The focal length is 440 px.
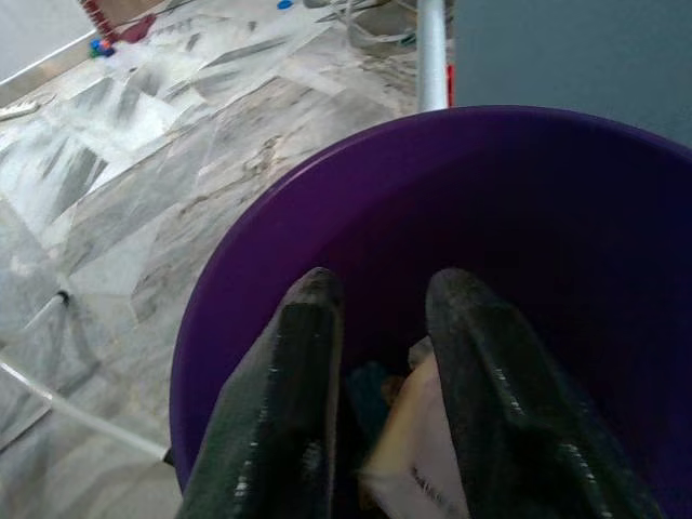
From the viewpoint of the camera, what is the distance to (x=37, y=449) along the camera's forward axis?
0.891m

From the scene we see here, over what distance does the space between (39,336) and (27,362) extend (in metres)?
0.065

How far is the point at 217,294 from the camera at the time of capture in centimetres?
24.6

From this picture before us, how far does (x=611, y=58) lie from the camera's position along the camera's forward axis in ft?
0.885

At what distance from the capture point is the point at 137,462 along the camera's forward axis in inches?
32.50

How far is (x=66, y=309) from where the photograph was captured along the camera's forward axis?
1100mm

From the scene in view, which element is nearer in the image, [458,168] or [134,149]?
[458,168]

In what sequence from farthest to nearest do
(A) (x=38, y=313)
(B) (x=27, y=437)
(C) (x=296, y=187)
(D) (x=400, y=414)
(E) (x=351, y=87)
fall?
(E) (x=351, y=87)
(A) (x=38, y=313)
(B) (x=27, y=437)
(D) (x=400, y=414)
(C) (x=296, y=187)

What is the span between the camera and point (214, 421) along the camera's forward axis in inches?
2.50

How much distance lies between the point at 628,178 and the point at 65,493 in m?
1.021

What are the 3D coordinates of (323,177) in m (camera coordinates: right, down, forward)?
(-0.014, -0.051, 0.277)

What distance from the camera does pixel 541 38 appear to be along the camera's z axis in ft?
0.981

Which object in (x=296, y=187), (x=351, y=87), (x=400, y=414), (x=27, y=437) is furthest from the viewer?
(x=351, y=87)

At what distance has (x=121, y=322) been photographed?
103.2 cm

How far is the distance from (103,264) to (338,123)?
758 millimetres

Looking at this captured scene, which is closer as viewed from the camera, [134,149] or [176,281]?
[176,281]

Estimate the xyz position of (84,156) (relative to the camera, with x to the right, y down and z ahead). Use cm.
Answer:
(-89.7, -35.2, 150.5)

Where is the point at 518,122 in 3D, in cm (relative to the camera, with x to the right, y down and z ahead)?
(10.0, -7.8, 25.2)

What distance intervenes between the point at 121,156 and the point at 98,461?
3.235 feet

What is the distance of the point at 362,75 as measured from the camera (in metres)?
1.402

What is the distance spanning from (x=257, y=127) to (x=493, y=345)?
4.593ft

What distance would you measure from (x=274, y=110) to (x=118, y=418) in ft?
3.199

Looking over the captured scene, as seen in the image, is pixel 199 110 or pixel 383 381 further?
pixel 199 110
